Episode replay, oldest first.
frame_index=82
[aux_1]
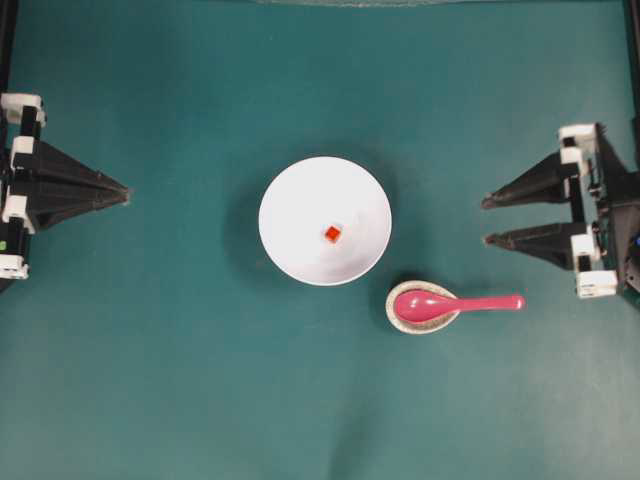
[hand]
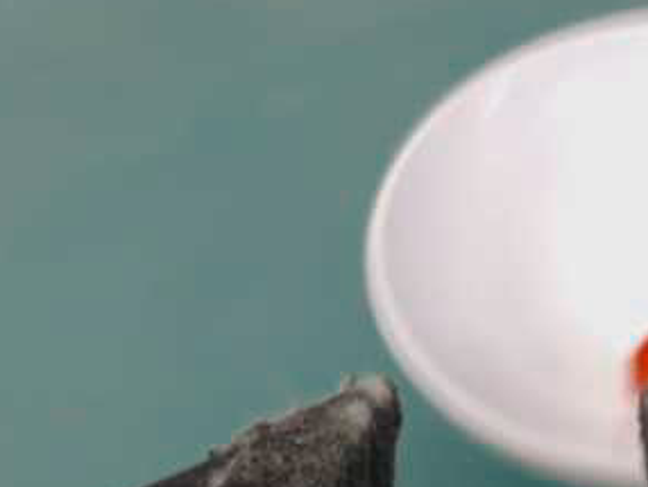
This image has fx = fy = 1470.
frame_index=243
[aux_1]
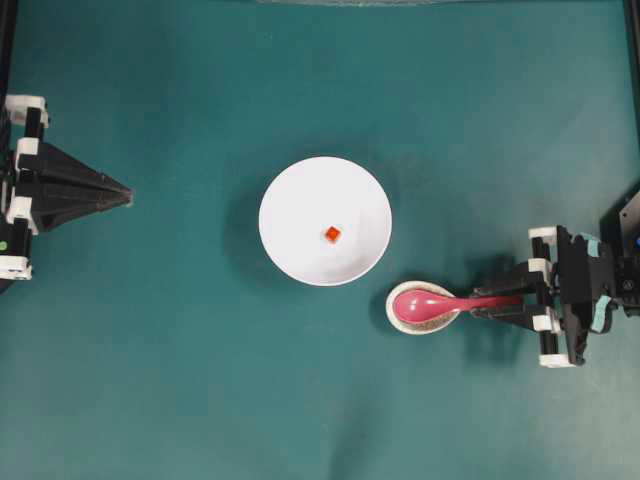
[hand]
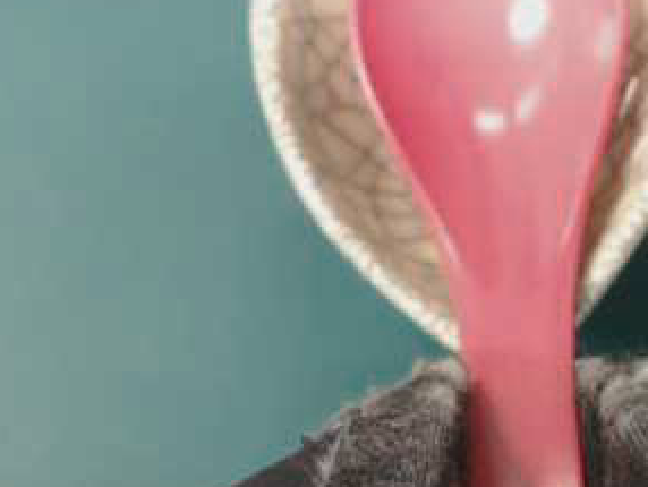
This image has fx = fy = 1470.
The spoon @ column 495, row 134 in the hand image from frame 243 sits 0.192 meters from the camera.
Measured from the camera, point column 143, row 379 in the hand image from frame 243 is 0.218 meters away.
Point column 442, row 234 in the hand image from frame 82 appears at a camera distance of 0.390 meters.
